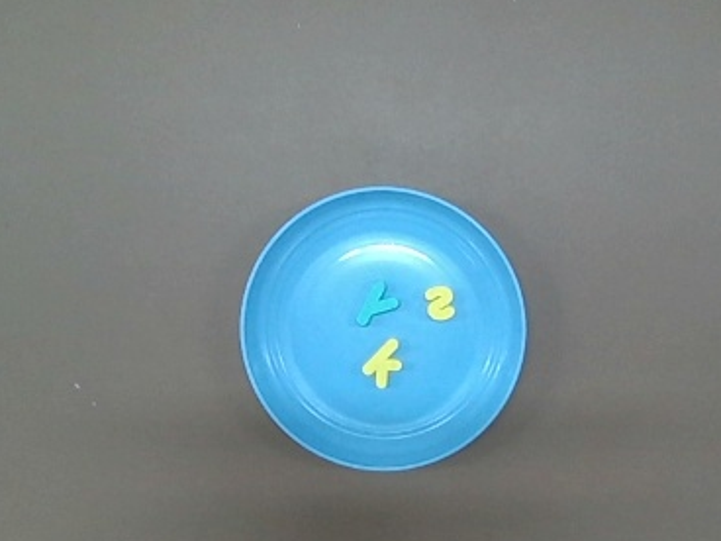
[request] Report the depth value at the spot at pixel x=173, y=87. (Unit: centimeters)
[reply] 55.2 cm.
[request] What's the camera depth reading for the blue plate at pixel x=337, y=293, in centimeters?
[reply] 53.9 cm.
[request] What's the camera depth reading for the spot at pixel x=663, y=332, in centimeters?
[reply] 53.5 cm.
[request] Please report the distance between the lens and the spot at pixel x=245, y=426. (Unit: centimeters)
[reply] 55.5 cm.
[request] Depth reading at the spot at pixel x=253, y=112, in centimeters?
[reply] 54.9 cm.
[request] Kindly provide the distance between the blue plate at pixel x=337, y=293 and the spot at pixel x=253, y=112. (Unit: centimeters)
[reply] 14.0 cm.
